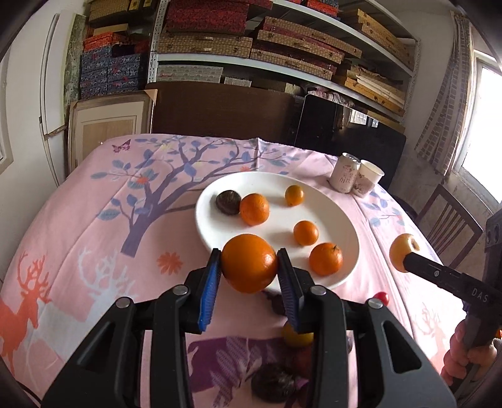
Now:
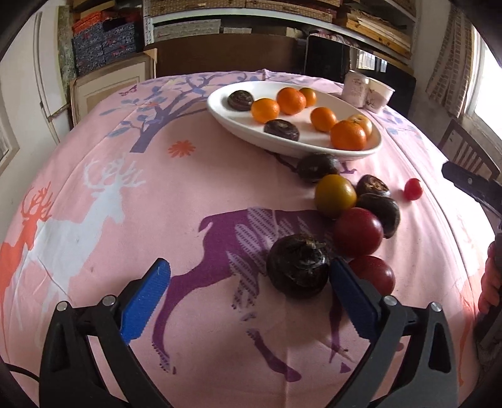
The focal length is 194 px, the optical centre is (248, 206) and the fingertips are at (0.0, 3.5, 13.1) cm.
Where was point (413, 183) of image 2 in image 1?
[380, 298]
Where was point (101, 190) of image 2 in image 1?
[97, 293]
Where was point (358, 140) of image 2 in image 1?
[334, 267]
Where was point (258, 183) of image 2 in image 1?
[236, 311]
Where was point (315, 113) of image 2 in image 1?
[298, 227]
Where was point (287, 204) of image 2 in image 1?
[259, 332]
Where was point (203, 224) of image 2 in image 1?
[190, 347]
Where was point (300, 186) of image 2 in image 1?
[272, 315]
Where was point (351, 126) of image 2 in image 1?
[330, 254]
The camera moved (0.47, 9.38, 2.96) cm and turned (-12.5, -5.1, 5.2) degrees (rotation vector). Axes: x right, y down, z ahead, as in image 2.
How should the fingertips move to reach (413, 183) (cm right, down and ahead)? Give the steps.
Match in image 1: (380, 298)
Lens distortion: too large to triangulate
Depth ≈ 17.2 cm
Right of the camera ≈ 20.4 cm
Down from the camera ≈ -2.9 cm
Offset = (right, down, depth) - fingertips = (20.4, -2.9, 17.2) - (0.0, 3.5, 13.1) = (20.4, -6.4, 4.1) cm
Between the fingers? no
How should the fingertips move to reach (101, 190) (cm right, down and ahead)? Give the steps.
Match in image 1: (97, 293)
Lens distortion: too large to triangulate
Depth ≈ 15.9 cm
Right of the camera ≈ -15.4 cm
Down from the camera ≈ -1.6 cm
Offset = (right, down, depth) - fingertips = (-15.4, -1.6, 15.9) - (0.0, 3.5, 13.1) = (-15.4, -5.1, 2.8) cm
Between the fingers? no
